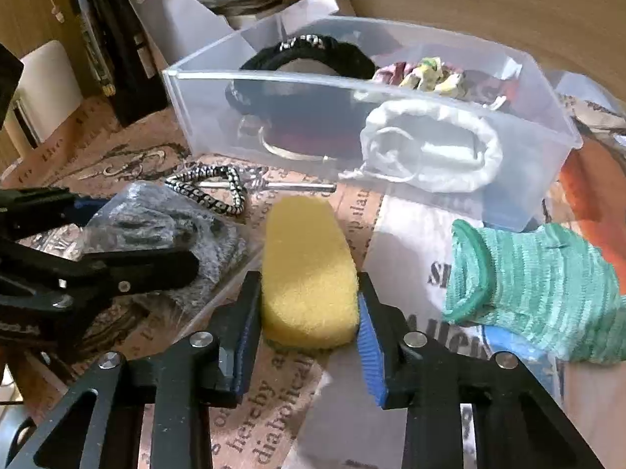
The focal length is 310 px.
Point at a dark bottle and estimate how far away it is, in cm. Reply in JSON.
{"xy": [104, 21], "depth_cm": 24.2}
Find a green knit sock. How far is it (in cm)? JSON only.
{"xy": [538, 291], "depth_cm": 10.6}
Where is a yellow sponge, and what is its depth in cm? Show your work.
Pixel: (309, 266)
Edge pixels: (261, 275), (357, 272)
Apparent size = √((357 − 261)² + (275 − 272)²) = 96 px
True size ≈ 3.6 cm
Distance = focal length × true size ÷ apparent size = 310 × 3.6 ÷ 96 = 11.6 cm
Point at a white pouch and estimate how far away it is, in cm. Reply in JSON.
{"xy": [434, 151], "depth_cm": 14.9}
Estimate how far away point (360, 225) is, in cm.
16.9
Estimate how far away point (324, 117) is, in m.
0.16
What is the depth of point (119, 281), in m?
0.10
